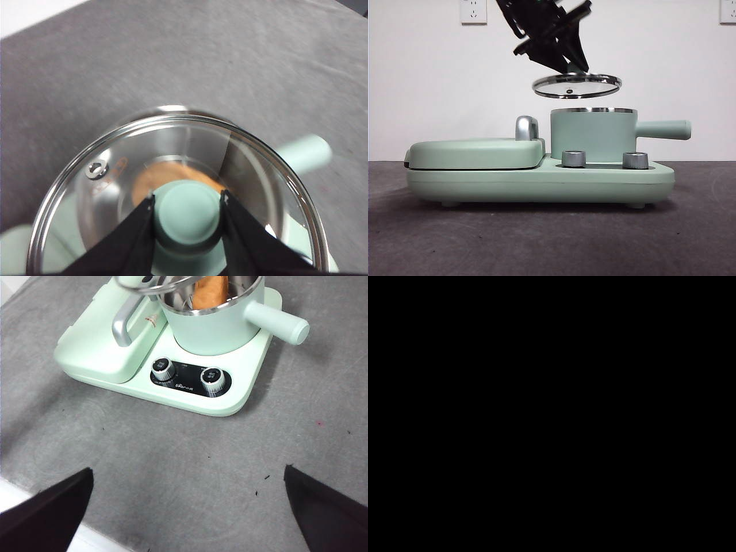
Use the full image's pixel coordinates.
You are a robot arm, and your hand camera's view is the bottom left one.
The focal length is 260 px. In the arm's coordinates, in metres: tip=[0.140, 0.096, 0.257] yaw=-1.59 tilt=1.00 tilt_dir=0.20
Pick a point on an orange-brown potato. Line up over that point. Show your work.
Orange-brown potato: at (210, 292)
Going straight down, the gripper lands at: (250, 546)
Error right in the image ~ -0.003 m
Error up in the image ~ 0.300 m
Image right, in the arm's axes = (cos(yaw), sin(yaw)) = (cos(-1.59), sin(-1.59)) = (-0.019, -1.000)
Image up, in the arm's axes = (-sin(yaw), cos(yaw)) = (1.000, -0.019)
Move = error right * image right + error up * image up = -0.003 * (-0.019, -1.000) + 0.300 * (1.000, -0.019) = (0.300, -0.003) m
Target = tip + move = (0.140, 0.096) + (0.300, -0.003) = (0.440, 0.093) m
Distance to move = sqrt(0.300**2 + (-0.003)**2) = 0.300 m
Lined up before the move (within 0.02 m)? 0.300 >= 0.02, so no
